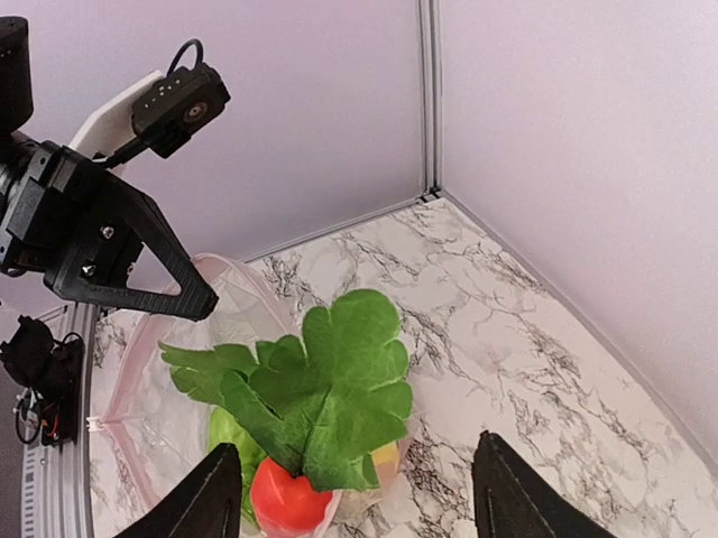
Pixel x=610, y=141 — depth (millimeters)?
Its depth is about 369 mm.
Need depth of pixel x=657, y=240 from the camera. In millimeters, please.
346 mm from the camera.
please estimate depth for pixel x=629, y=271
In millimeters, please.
I'd estimate 399 mm.
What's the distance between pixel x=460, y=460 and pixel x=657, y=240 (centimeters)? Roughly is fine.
About 34 cm apart.
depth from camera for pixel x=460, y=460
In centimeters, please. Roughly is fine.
Maybe 37 cm.
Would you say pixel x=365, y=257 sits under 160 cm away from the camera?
Yep
